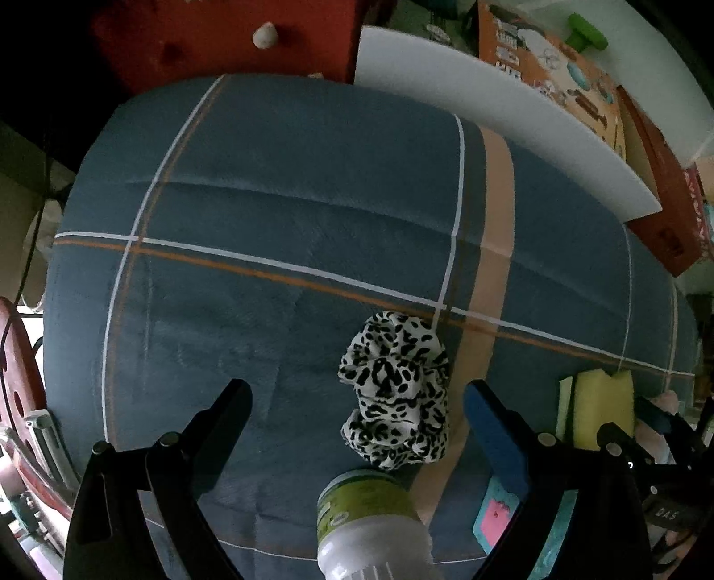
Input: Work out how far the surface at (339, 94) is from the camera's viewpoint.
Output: 15.5 centimetres
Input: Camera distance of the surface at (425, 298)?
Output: 15.5 centimetres
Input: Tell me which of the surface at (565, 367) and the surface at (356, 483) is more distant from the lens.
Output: The surface at (565, 367)
